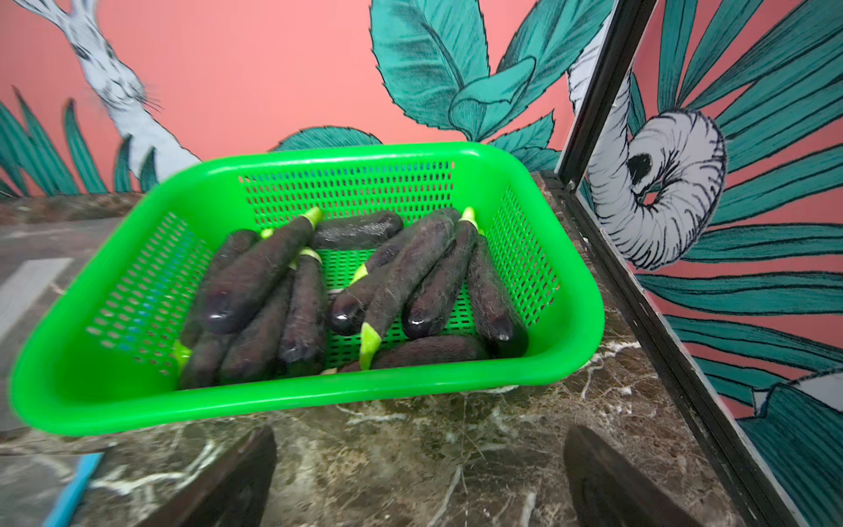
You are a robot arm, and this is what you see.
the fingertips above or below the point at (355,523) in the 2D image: Above.
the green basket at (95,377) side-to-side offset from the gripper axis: Left: 21.9 centimeters.
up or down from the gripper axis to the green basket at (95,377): Down.
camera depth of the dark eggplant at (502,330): 25.2 centimeters.
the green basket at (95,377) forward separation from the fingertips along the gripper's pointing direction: 8.3 centimeters.
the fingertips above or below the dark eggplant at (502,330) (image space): Below.
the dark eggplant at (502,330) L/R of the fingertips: Right.
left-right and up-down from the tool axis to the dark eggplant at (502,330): Right: 7.0 centimeters, then down: 6.7 centimeters.
